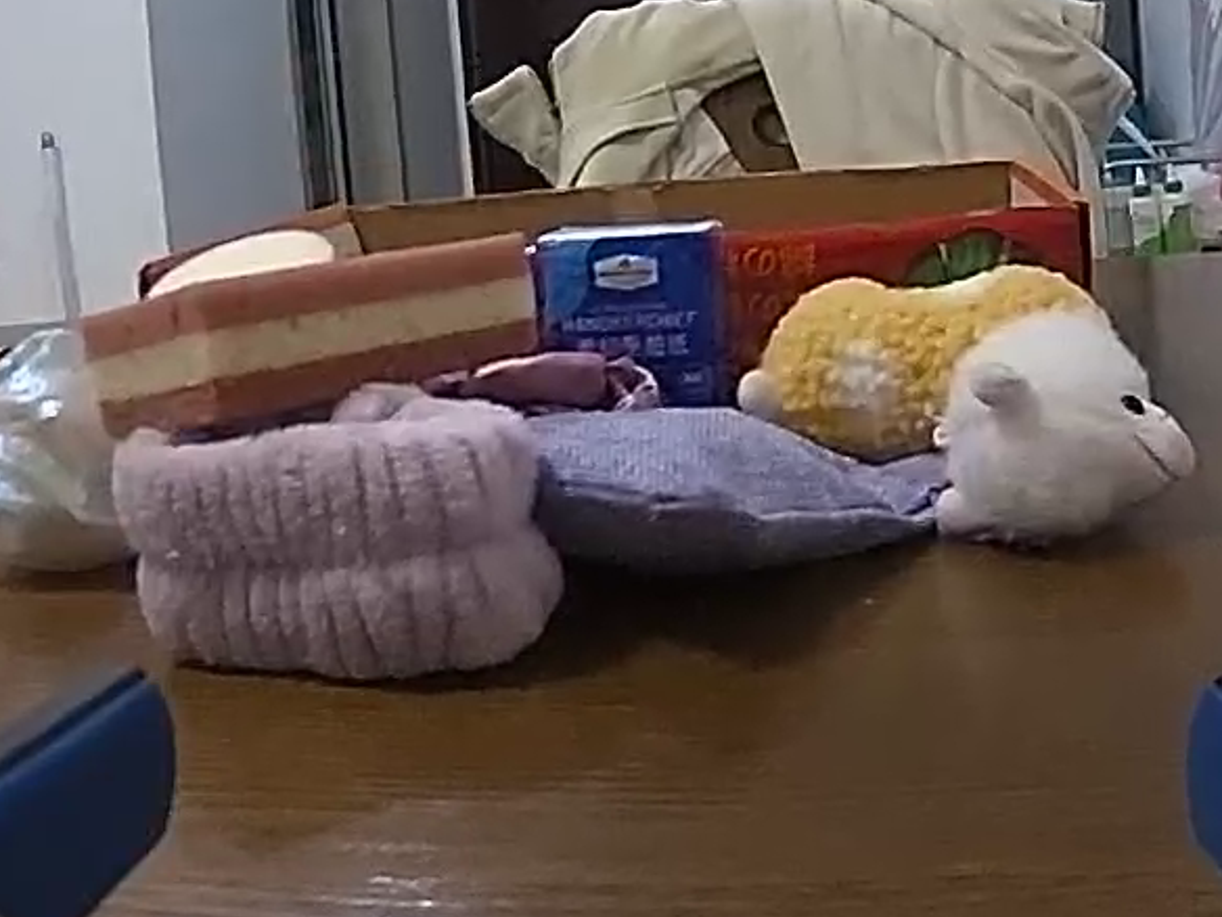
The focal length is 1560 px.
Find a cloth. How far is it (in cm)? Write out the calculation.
Location: (909, 65)
Opposite edges: (553, 67), (1122, 71)
Size in the image = √((1122 − 553)² + (71 − 67)²) = 569 px
Actual size ≈ 52.2 cm
Distance from the camera = focal length × actual size ÷ size in the image = 1560 × 52.2 ÷ 569 = 143.1 cm
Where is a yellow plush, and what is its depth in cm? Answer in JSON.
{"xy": [863, 359], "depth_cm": 43.8}
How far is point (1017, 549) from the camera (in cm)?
38.4
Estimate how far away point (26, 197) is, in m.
3.049
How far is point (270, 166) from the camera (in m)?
3.636
